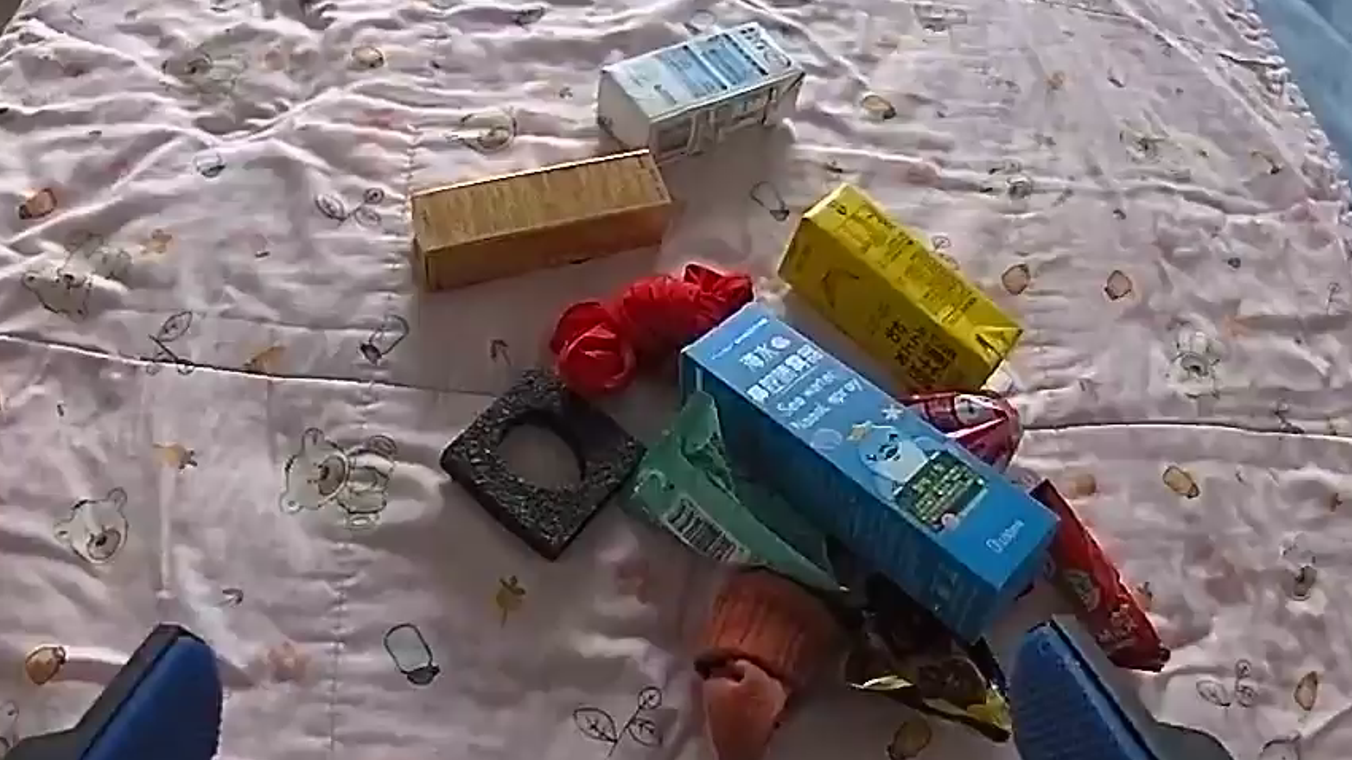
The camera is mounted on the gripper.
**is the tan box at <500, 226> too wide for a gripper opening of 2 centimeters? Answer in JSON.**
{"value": true}

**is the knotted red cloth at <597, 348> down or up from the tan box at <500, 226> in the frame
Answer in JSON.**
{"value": "down"}

